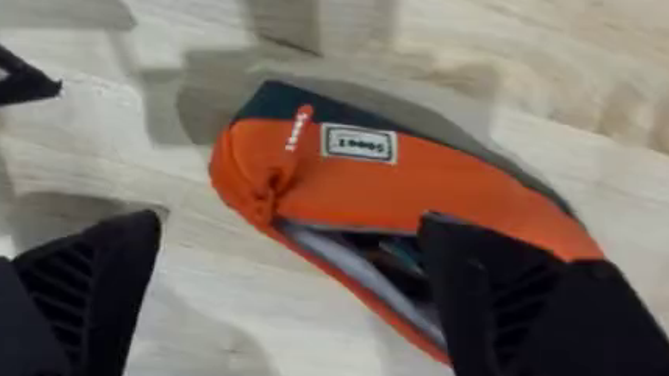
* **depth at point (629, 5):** 12.2 inches.
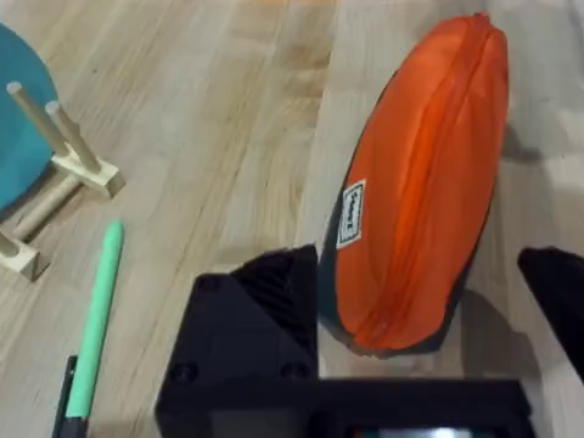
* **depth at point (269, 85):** 13.8 inches.
